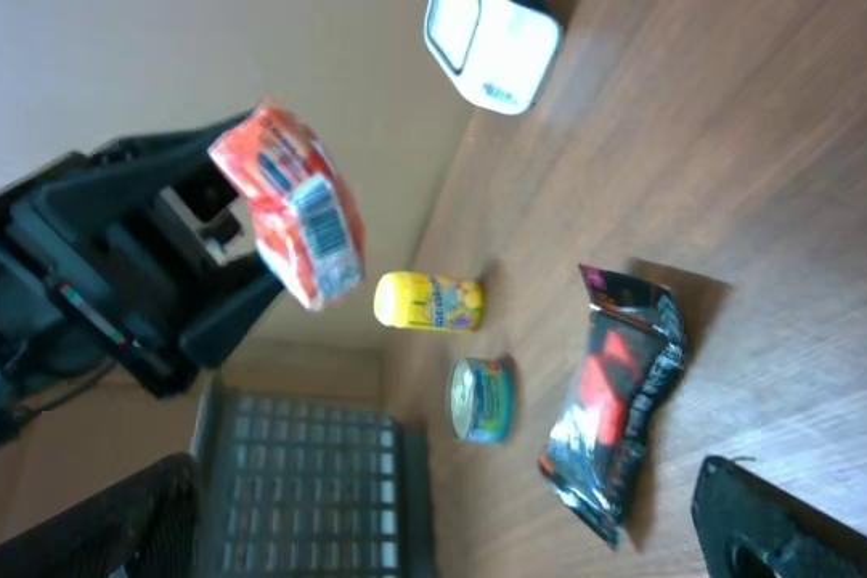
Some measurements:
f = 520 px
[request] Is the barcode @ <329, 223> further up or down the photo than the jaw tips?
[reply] up
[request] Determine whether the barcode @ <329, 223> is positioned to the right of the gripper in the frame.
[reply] no
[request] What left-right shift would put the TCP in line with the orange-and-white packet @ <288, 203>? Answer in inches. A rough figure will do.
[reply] left: 2 in
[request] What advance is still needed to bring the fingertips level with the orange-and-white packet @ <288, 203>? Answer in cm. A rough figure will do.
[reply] 9 cm
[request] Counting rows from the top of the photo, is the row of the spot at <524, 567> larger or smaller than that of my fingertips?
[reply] larger
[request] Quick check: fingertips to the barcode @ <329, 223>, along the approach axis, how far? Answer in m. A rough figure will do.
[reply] 0.10 m
